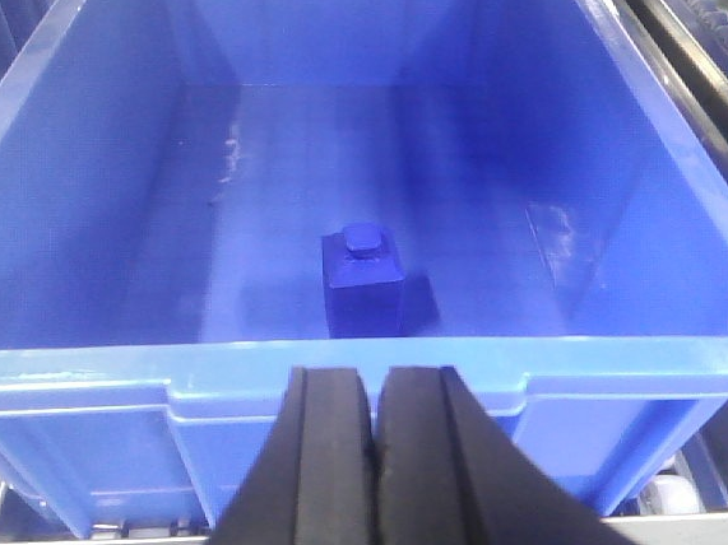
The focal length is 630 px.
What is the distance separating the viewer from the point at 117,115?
44.8cm

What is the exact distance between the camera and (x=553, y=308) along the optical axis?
1.469ft

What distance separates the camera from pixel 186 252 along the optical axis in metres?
0.48

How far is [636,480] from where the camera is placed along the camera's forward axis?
11.78 inches

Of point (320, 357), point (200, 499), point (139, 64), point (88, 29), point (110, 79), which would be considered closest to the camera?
point (320, 357)

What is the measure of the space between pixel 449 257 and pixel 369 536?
1.352 ft

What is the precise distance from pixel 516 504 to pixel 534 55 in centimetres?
48.1

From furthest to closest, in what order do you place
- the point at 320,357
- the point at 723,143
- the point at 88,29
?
the point at 723,143 → the point at 88,29 → the point at 320,357

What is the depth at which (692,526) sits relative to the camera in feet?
1.06

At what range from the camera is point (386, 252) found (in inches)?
14.88

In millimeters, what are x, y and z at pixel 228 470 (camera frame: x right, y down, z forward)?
(-57, 84, 276)

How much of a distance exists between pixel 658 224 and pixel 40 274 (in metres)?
0.32

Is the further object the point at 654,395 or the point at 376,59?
the point at 376,59

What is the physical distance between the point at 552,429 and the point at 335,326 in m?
0.16

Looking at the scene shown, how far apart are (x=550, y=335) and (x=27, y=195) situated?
12.89 inches

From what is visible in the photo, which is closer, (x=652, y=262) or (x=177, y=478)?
(x=177, y=478)

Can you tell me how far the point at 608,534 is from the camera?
71 mm

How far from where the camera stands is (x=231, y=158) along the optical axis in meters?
0.56

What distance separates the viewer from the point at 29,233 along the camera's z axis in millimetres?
327

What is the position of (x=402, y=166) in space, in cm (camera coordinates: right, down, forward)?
(3.4, -9.5, 55.4)

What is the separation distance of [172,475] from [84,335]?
5.34 inches

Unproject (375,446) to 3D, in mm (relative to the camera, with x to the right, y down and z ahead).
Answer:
(2, 25, 91)

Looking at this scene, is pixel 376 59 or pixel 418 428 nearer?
pixel 418 428
